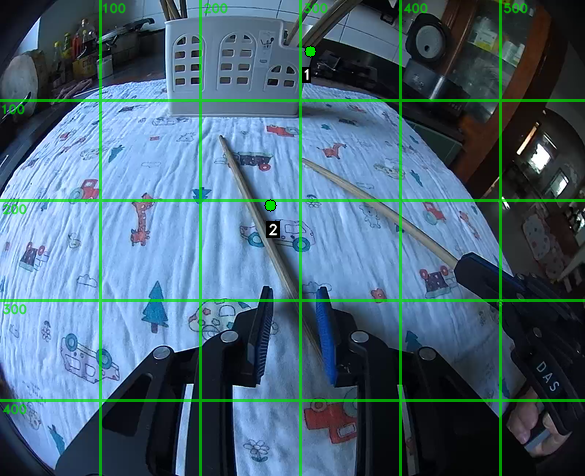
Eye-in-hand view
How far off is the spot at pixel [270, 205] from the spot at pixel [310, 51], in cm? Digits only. 21.7
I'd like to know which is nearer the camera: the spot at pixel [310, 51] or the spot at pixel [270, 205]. spot at pixel [270, 205]
